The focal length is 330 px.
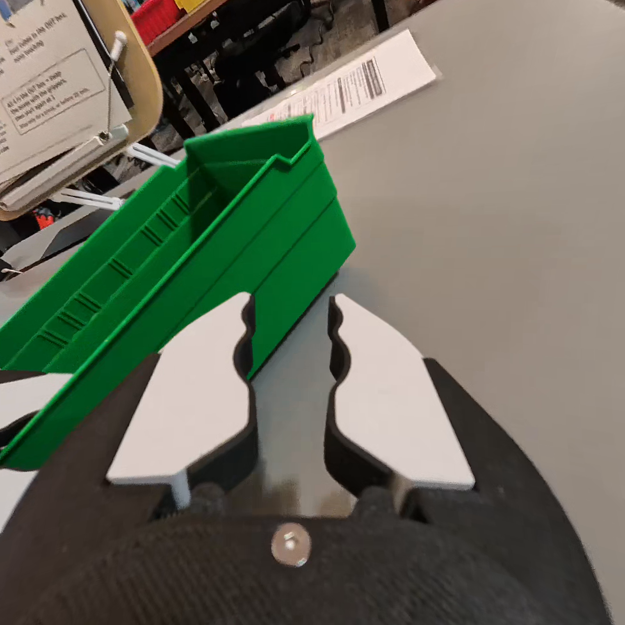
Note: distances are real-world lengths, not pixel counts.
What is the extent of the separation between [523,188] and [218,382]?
0.871 feet

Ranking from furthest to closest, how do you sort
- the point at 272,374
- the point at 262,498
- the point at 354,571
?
1. the point at 272,374
2. the point at 262,498
3. the point at 354,571

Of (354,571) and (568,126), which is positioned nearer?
(354,571)

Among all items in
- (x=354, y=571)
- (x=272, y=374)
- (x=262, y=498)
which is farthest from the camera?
(x=272, y=374)

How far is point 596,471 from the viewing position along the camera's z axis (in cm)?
15.1

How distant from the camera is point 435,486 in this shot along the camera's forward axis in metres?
0.07

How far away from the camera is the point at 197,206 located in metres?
0.35

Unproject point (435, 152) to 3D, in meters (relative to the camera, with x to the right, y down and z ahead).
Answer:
(0.112, -0.148, 0.315)

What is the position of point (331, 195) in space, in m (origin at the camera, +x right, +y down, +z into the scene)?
(0.011, -0.078, 0.220)

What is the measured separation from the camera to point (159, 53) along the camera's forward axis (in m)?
1.46

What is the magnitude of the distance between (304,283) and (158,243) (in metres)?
0.19

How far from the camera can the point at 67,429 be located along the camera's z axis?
0.511ft

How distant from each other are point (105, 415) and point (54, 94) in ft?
1.36

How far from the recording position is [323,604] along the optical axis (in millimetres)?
44

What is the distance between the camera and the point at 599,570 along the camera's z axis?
0.14 meters

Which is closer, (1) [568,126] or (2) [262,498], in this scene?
(2) [262,498]

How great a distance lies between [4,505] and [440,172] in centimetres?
35.5

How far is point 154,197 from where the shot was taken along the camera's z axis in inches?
12.73

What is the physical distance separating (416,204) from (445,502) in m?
0.27

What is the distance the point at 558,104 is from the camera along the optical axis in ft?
0.93

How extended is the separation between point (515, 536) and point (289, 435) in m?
0.17

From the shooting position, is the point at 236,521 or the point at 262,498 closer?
the point at 236,521

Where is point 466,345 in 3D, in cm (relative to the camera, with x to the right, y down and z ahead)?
(9.1, 2.0, 20.5)
